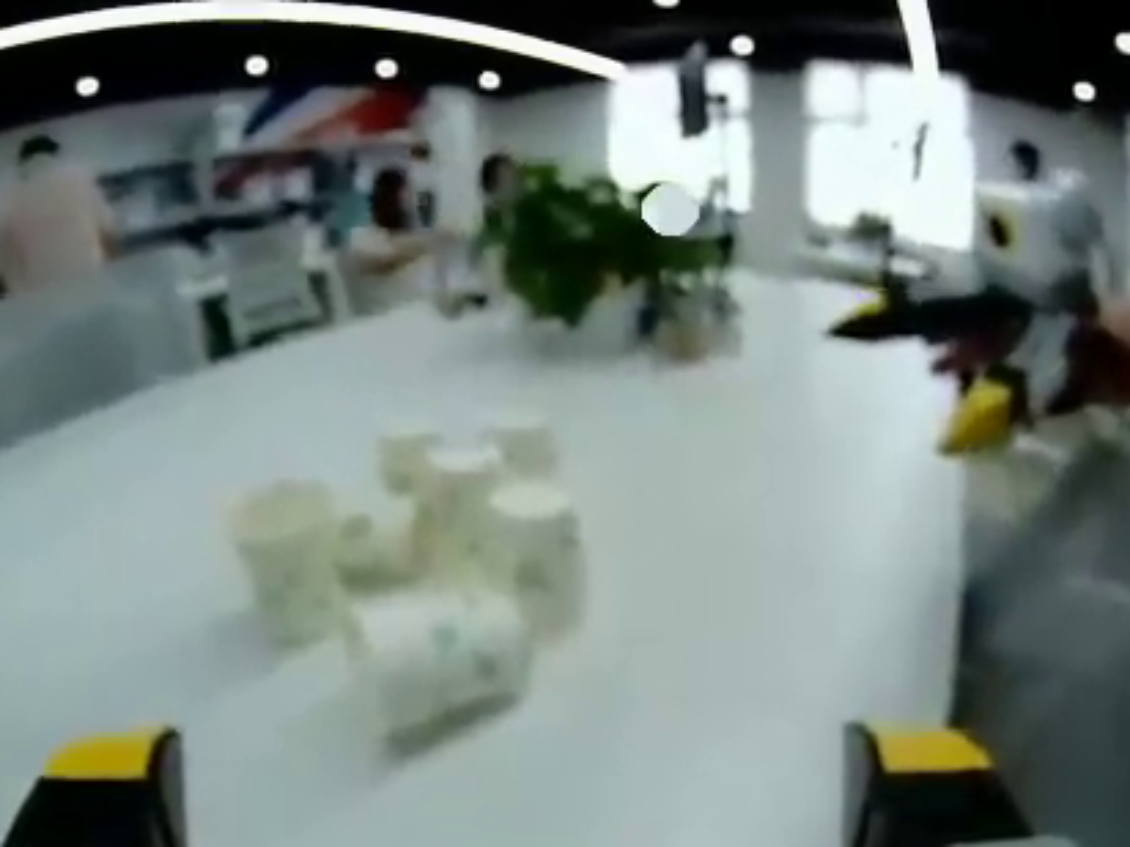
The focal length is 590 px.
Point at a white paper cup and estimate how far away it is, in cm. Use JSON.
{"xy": [283, 530], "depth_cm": 32.4}
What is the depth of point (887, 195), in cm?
364.6
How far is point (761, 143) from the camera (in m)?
4.200
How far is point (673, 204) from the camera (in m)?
0.798
